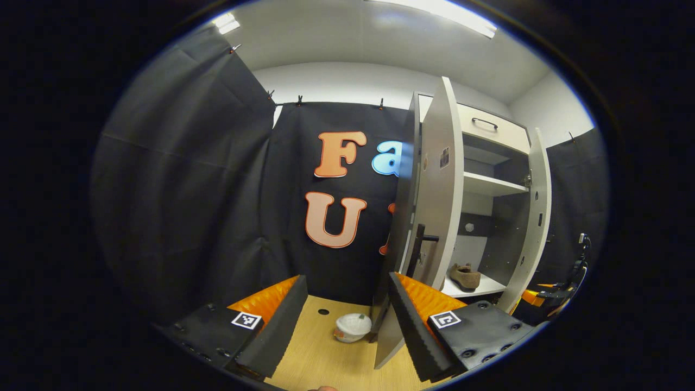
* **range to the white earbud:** no white earbud in this image
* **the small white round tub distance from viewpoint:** 50.0 centimeters
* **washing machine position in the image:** not in view
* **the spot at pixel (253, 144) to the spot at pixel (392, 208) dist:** 80.7 centimeters
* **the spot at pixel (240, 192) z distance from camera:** 74.2 centimeters
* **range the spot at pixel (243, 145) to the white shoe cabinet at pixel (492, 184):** 106.8 centimeters
